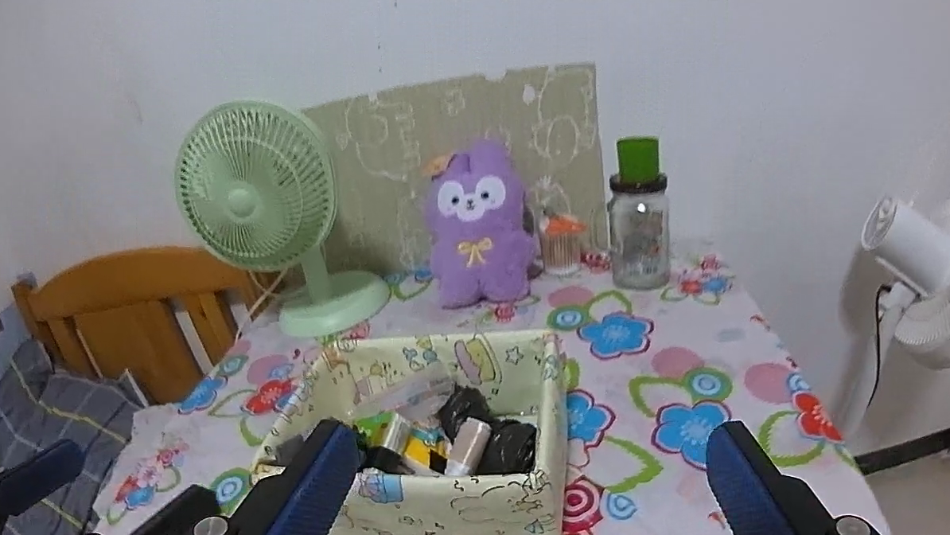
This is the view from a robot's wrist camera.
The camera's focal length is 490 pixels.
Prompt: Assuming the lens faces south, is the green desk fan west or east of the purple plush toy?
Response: east

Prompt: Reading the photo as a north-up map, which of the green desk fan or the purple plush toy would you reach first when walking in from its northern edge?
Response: the green desk fan

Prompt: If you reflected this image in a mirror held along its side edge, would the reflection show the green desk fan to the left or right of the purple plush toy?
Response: right

